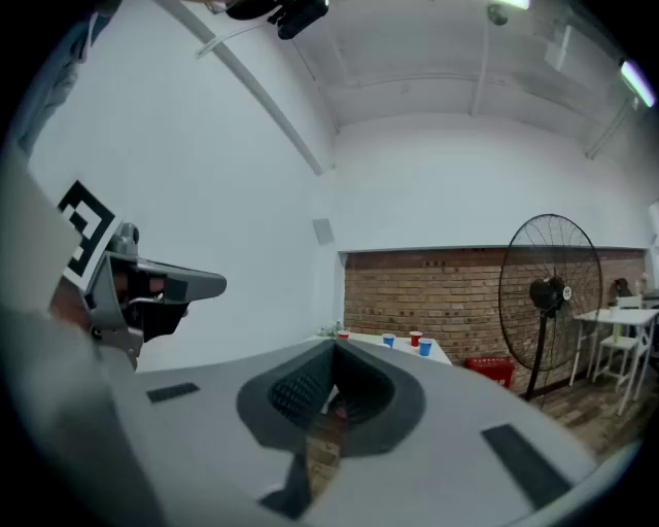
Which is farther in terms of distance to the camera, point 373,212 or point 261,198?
point 373,212

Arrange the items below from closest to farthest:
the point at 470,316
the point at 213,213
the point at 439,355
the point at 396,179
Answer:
the point at 213,213 → the point at 439,355 → the point at 470,316 → the point at 396,179

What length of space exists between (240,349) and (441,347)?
4.543ft

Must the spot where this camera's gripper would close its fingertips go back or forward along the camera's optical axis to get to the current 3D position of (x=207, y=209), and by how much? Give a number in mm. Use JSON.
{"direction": "forward", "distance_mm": 385}

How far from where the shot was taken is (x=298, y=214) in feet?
3.528

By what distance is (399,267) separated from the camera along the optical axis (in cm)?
128.2

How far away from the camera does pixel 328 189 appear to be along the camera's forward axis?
127.5 centimetres

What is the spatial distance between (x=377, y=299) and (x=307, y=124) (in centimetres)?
162.1

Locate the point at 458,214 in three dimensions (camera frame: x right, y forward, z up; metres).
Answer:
(0.978, 1.018, 0.380)

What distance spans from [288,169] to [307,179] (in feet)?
0.808

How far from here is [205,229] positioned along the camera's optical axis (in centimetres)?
48.9

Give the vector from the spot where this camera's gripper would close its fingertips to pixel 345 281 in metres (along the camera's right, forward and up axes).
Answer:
(0.098, 1.326, -0.127)

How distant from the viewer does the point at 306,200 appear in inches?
46.62

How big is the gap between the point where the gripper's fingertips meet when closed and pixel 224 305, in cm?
64.4

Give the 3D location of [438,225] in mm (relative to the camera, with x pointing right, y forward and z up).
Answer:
(800, 1071, 285)

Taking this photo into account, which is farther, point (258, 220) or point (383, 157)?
point (383, 157)

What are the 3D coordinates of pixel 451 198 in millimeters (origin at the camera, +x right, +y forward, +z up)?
(955, 1054, 530)

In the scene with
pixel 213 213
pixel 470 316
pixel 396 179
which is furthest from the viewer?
pixel 396 179

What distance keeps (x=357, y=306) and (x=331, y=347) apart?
4.284ft

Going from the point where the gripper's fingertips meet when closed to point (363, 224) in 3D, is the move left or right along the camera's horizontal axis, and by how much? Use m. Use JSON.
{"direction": "right", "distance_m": 0.248}

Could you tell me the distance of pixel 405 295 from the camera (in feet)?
3.995

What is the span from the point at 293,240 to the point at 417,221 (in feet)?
3.143

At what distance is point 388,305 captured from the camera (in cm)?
125.0

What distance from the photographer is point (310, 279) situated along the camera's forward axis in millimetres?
1199

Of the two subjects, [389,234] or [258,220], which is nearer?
[258,220]

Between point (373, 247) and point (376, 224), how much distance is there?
196 millimetres

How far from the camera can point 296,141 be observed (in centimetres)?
98.8
